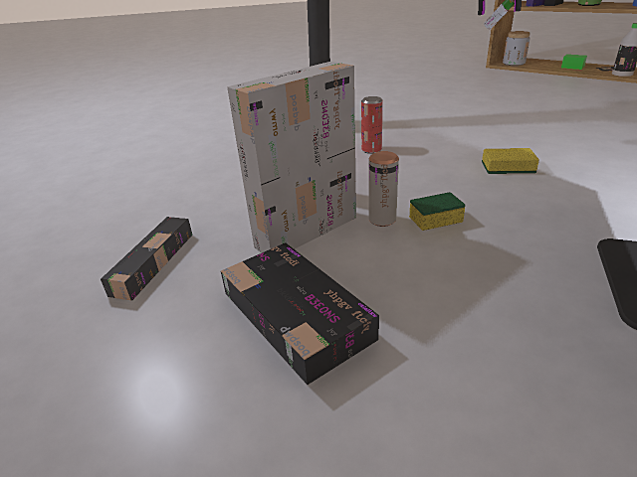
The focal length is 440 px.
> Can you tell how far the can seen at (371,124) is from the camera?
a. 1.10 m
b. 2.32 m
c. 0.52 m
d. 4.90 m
a
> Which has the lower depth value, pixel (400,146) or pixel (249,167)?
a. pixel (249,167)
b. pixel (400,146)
a
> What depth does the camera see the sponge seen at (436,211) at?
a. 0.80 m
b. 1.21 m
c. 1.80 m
a
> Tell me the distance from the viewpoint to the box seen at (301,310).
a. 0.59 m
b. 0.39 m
a
